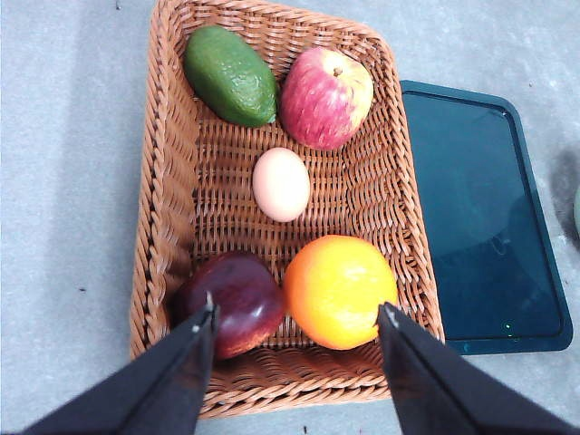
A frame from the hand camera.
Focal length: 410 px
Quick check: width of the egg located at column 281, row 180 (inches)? Probably around 1.7in.
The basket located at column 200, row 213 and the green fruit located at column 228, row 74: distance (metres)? ~0.104m
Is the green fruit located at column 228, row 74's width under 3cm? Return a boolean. false
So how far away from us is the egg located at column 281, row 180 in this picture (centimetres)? The camera is 29.8cm from the egg located at column 281, row 180.
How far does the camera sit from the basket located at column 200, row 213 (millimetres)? The camera is 310mm from the basket located at column 200, row 213.
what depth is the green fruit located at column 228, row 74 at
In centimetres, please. That's 30.0cm.
